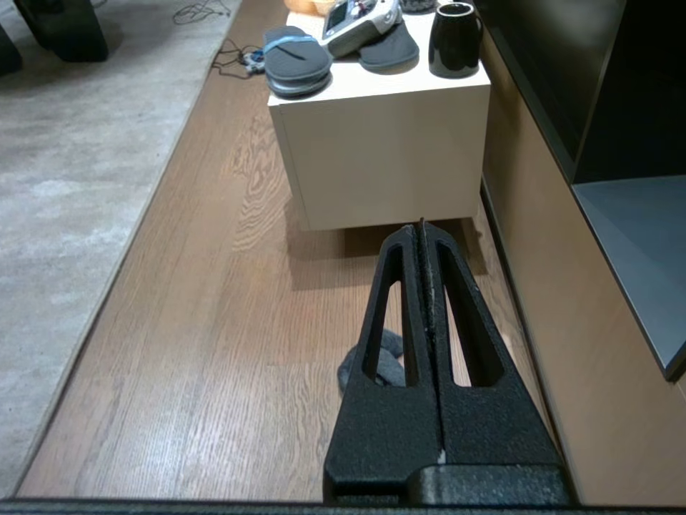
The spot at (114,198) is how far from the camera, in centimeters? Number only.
133
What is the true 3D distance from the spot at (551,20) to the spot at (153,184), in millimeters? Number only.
1109
